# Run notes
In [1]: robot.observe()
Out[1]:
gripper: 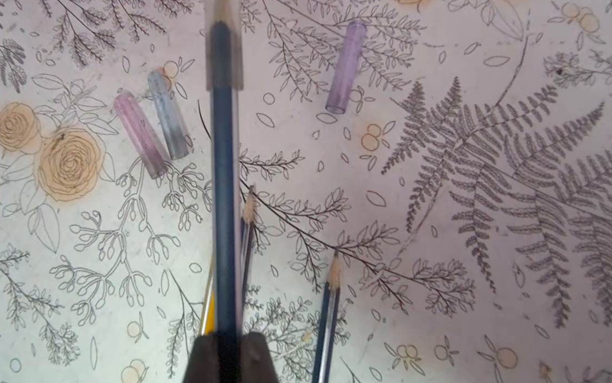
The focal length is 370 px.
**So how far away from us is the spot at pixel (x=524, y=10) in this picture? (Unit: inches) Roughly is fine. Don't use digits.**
eight inches

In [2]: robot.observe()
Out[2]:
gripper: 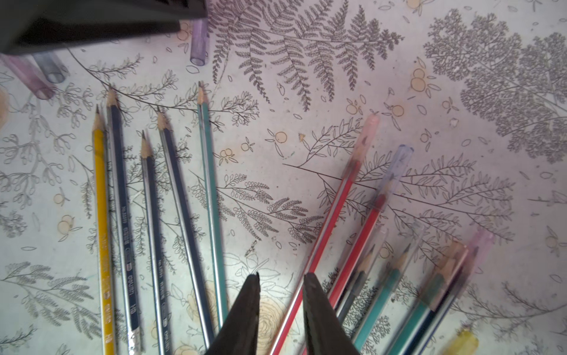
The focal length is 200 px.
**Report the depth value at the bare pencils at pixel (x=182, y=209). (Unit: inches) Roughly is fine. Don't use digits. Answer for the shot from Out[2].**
six inches

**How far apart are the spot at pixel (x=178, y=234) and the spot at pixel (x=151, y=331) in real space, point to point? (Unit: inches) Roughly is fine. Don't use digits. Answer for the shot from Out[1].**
two inches

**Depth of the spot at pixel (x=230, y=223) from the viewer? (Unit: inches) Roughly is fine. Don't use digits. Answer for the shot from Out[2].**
six inches

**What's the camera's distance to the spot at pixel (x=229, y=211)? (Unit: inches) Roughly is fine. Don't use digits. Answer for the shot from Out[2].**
six inches

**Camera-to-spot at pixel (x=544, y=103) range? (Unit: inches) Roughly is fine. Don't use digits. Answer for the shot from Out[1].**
eight inches

